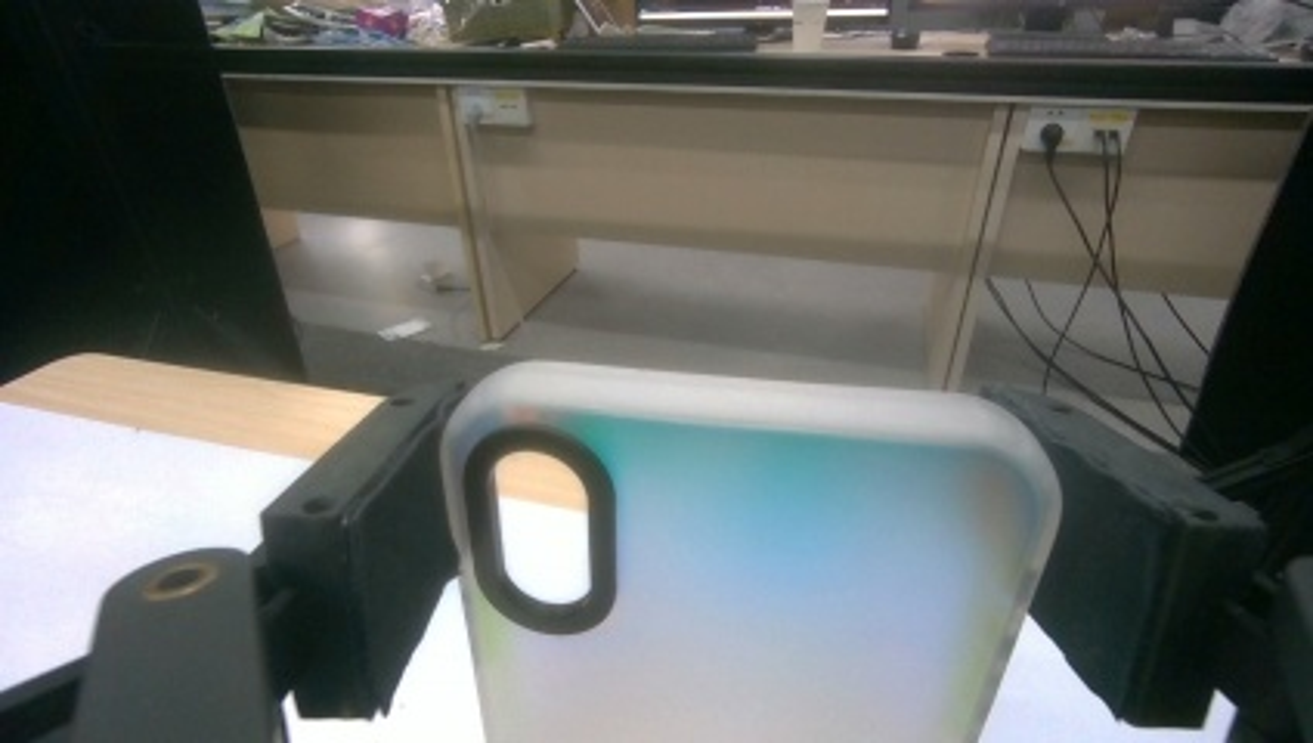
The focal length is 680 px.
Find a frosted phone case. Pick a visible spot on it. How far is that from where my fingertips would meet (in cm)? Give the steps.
Where the fingertips would meet: at (709, 411), depth: about 11.2 cm
Frosted phone case: at (828, 518), depth: about 7.7 cm
Forward = object depth - fingertip depth = 7.7 - 11.2 = -3.5 cm
Right of the fingertips: about 1.1 cm
Down from the fingertips: about 1.0 cm
Straight-line distance = sqrt(forward^2 + right^2 + down^2) = sqrt((-3.5)^2 + 1.1^2 + 1.0^2) = 3.8 cm
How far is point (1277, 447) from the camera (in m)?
0.971
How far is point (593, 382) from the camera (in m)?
0.076
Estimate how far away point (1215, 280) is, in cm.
130.4
